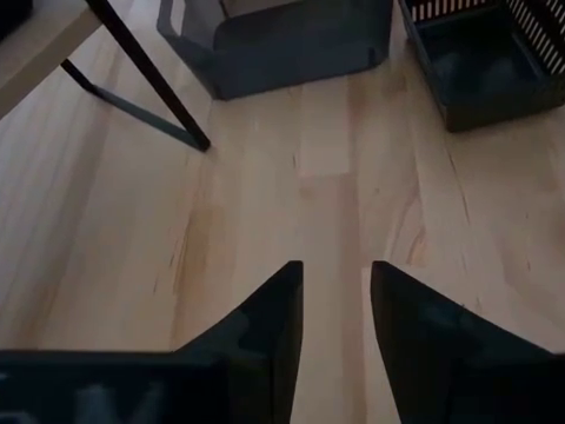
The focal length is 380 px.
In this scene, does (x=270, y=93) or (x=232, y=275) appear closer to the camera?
(x=232, y=275)

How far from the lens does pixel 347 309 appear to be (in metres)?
0.253

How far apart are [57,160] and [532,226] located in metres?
0.434

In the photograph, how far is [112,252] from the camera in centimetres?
32.9

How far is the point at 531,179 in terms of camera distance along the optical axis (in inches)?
10.16

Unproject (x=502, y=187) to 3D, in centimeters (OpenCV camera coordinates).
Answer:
(15.7, -1.7, 26.1)

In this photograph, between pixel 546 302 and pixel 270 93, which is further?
pixel 270 93

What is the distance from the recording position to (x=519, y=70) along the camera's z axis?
30.0 centimetres

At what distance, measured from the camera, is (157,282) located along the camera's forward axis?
0.304 meters

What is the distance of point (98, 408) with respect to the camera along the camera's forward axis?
35 mm

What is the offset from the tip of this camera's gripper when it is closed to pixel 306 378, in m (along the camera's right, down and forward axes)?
(-0.002, 0.086, 0.132)

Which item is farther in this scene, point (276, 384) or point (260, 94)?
point (260, 94)

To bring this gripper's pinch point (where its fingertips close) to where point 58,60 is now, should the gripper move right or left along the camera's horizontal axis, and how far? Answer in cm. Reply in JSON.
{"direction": "left", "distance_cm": 14.8}

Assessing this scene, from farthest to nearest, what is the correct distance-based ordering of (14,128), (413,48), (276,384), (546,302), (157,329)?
(14,128), (413,48), (157,329), (546,302), (276,384)

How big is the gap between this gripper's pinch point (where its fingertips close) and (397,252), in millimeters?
165

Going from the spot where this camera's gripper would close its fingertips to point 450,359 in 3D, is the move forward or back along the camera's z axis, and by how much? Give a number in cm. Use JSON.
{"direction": "back", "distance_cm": 4.8}

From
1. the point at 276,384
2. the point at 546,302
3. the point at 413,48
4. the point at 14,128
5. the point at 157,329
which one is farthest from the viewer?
the point at 14,128

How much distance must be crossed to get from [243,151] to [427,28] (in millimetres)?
206

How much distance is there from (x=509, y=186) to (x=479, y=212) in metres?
0.030

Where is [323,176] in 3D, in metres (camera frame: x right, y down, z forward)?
(0.033, -0.029, 0.307)

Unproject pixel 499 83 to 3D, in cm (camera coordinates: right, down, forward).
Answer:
(17.8, -10.6, 29.9)

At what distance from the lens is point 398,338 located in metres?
0.083

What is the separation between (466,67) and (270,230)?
0.711ft

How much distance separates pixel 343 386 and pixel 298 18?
36.0cm

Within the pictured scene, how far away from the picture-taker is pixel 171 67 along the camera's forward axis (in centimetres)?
42.5

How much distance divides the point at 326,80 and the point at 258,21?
0.129 m

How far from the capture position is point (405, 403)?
0.261 ft
